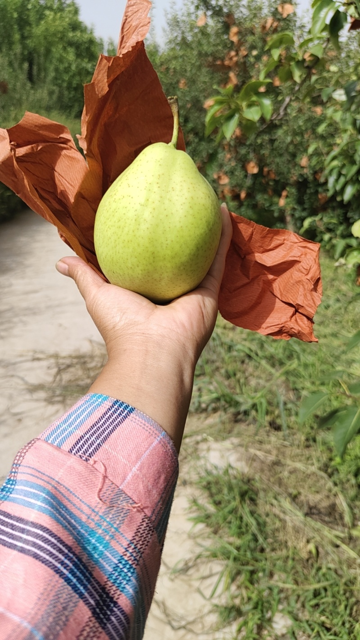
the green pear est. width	7.7 cm.
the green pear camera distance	34.5 cm.
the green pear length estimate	12.3 cm.
